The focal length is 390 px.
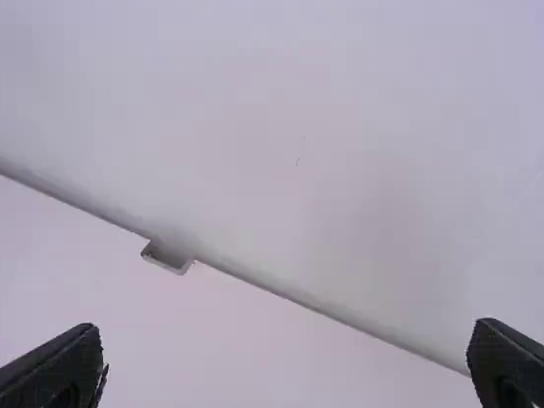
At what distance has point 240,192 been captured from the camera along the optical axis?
0.466 meters

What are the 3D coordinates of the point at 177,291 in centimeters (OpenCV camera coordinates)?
(-11.9, 11.1, 49.1)

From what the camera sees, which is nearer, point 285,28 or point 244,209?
point 285,28

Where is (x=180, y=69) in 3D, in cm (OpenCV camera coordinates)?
(-9.4, -13.8, 39.6)

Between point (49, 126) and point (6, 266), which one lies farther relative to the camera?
point (49, 126)

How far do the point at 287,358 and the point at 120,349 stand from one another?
19.0 cm

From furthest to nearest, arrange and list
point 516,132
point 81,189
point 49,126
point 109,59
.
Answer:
point 81,189
point 49,126
point 109,59
point 516,132

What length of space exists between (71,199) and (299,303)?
0.365m

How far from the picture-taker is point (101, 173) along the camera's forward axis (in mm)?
523

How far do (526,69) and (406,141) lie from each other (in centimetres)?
11.2

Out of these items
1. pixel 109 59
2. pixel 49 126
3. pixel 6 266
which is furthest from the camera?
pixel 49 126

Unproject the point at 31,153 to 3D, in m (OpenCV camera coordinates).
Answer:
(-0.334, -0.071, 0.543)

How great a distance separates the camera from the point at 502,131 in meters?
0.332

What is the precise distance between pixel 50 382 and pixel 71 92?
46.0cm

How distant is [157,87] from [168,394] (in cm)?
32.5

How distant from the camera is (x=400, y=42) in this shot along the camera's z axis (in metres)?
0.317

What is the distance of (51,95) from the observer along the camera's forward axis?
1.545ft

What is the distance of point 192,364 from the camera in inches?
16.97

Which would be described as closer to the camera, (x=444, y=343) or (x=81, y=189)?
(x=444, y=343)

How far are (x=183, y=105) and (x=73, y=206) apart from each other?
0.246 meters

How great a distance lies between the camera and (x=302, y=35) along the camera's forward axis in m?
0.339

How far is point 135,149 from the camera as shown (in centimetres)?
47.9

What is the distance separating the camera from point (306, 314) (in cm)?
51.5
